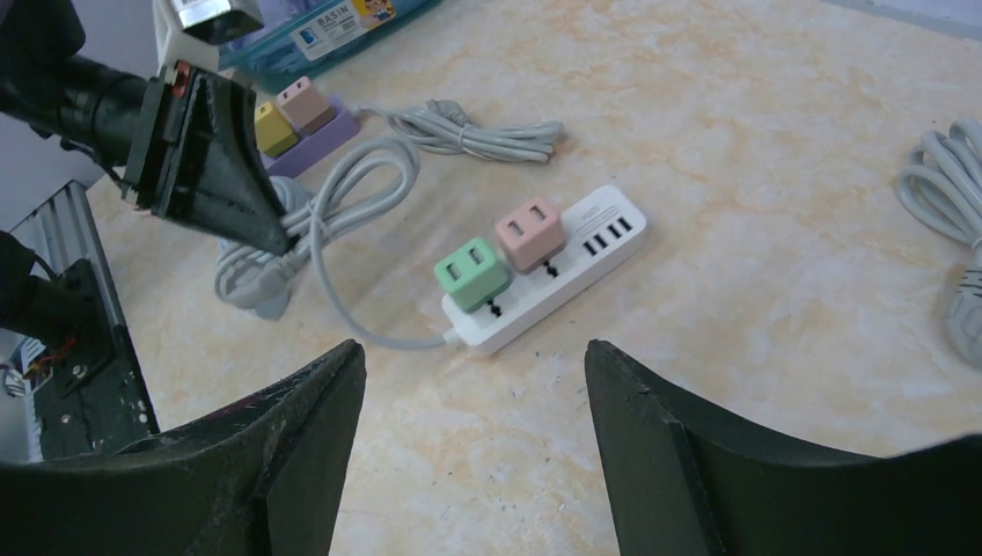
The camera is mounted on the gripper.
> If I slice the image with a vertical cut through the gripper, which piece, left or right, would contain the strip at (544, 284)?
right
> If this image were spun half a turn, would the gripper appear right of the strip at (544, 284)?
yes
